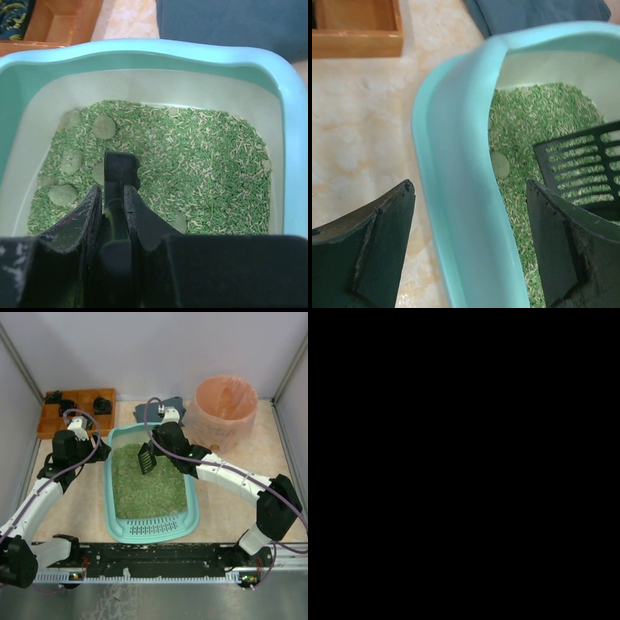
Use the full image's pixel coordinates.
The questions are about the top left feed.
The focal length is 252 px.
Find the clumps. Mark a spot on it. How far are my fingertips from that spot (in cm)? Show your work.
Where the fingertips would meet: pixel (116, 190), depth ≈ 14.9 cm
Clumps: pixel (104, 126), depth ≈ 34.7 cm
Forward = object depth − fingertip depth = 34.7 − 14.9 = 19.8 cm
Right of the fingertips ≈ -2.1 cm
Down from the fingertips ≈ -6.1 cm
Straight-line distance = √(forward² + right² + down²) = √(19.8² + (-2.1)² + (-6.1)²) = 20.8 cm
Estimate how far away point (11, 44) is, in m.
0.414
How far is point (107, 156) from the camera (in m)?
0.183
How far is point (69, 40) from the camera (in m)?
0.374
